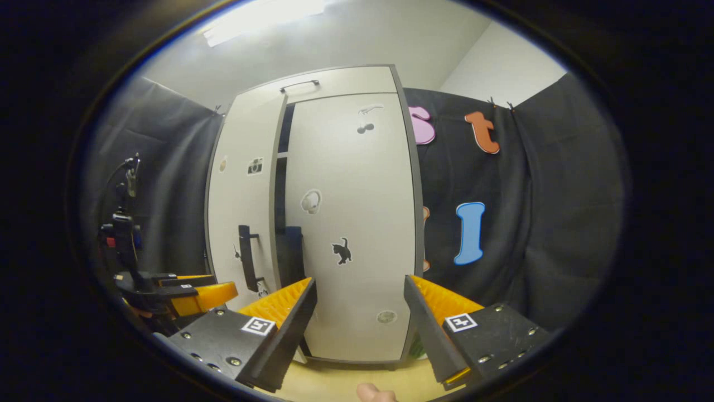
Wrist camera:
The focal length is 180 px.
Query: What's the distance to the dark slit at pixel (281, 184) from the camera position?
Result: ~35.5 centimeters
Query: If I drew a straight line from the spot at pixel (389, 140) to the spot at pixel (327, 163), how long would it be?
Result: ~13.7 centimeters
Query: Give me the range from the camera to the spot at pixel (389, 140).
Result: ~33.9 centimeters
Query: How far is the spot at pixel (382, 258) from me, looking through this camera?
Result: ~32.5 centimeters
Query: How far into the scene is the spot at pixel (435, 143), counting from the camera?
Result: ~69.5 centimeters
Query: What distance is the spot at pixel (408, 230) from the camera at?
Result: ~32.4 centimeters
